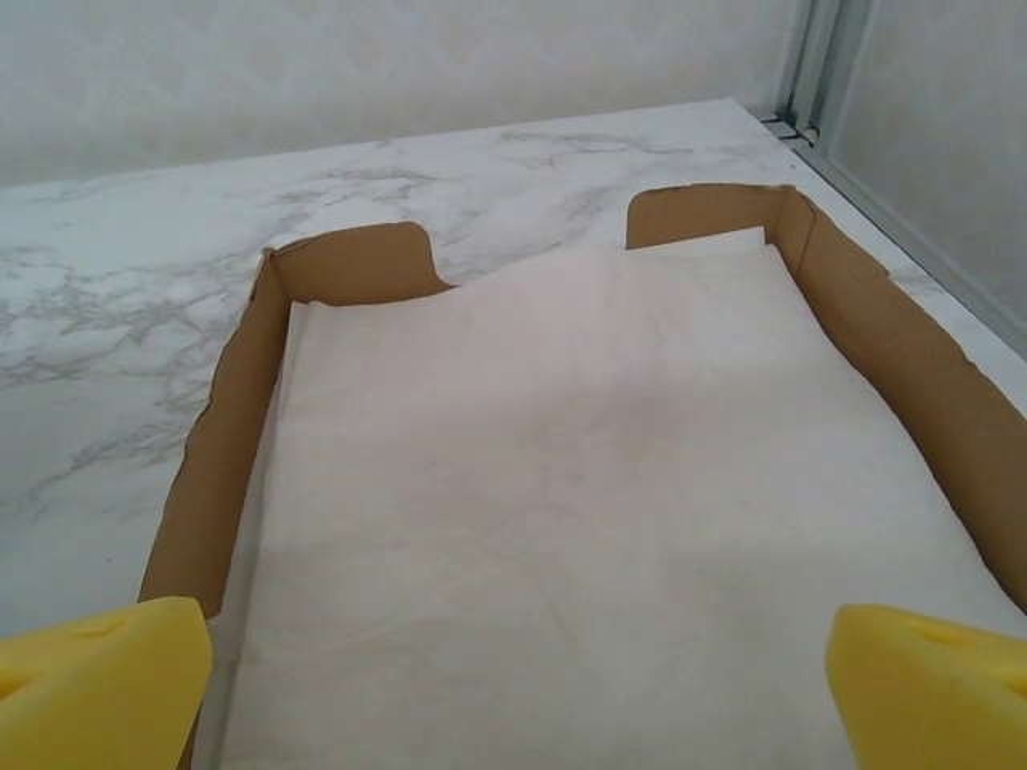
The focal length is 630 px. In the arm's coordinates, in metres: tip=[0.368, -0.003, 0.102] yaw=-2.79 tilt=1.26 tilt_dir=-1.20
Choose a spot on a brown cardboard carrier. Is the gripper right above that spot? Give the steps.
Brown cardboard carrier: at (968, 432)
Going straight down, the gripper lands at: (535, 768)
Gap right in the picture ≈ 0.122 m
Gap up in the picture ≈ 0.076 m
Picture right, in the arm's axes = (cos(yaw), sin(yaw)) = (cos(-2.79), sin(-2.79)) = (-0.939, -0.344)
Picture up, in the arm's axes = (-sin(yaw), cos(yaw)) = (0.344, -0.939)
Move = gap right × picture right + gap up × picture up = 0.122 × (-0.939, -0.344) + 0.076 × (0.344, -0.939) = (-0.088, -0.113) m
New position = tip + move = (0.368, -0.003) + (-0.088, -0.113) = (0.280, -0.116) m
Distance to move = √((-0.088)² + (-0.113)²) = 0.143 m
Lined up (within 0.02 m)? 0.143 ≥ 0.02, so no
